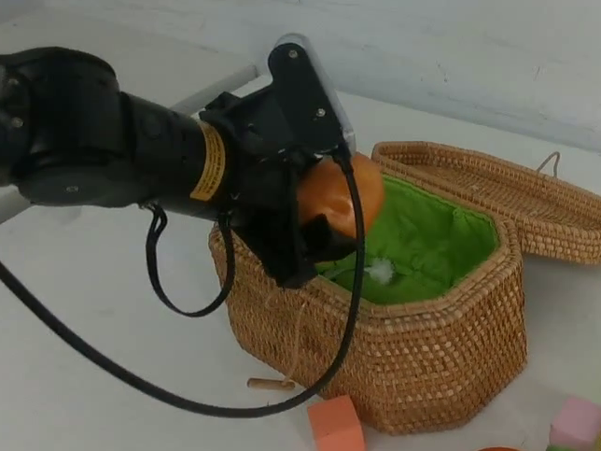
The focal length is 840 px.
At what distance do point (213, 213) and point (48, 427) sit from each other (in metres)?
0.35

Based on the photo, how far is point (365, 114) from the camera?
115.4 cm

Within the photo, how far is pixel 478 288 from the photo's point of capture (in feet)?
1.97

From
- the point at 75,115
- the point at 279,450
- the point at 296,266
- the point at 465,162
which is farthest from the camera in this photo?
the point at 465,162

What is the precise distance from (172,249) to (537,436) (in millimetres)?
474

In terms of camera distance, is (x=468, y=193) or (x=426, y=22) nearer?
(x=468, y=193)

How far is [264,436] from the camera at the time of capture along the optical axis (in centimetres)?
70.2

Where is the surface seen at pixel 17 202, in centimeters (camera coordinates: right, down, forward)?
(-34.9, -2.9, 113.2)

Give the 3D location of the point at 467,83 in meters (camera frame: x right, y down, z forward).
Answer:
(0.211, -0.182, 1.064)

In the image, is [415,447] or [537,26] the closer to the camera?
[415,447]

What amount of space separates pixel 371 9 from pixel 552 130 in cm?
29.0

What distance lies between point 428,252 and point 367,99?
1.561 feet

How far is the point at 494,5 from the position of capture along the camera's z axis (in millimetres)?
971

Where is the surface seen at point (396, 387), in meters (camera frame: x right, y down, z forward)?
(0.070, 0.119, 0.618)

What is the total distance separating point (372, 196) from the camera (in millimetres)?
557

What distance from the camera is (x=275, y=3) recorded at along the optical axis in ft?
4.04

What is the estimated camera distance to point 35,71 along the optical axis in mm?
434

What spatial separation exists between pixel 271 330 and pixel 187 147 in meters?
0.27

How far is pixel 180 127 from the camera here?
484 mm

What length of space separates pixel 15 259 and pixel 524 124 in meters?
0.61

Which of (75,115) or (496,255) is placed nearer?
(75,115)

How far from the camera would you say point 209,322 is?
2.740 ft

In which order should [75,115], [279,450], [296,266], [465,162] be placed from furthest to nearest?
[465,162] > [279,450] > [296,266] > [75,115]
